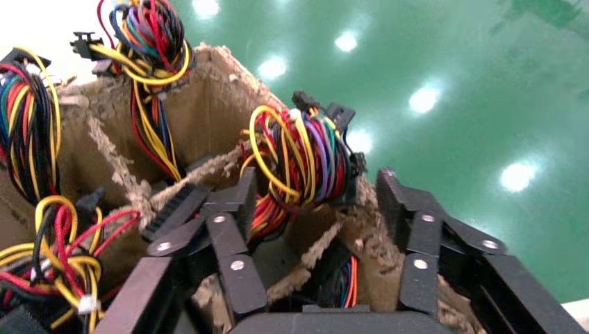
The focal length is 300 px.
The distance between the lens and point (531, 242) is 13.8 in.
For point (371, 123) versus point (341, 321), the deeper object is point (371, 123).
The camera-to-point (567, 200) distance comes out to 15.6 in.
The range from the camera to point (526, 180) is 15.9 in.
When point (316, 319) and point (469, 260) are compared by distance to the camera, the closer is point (316, 319).
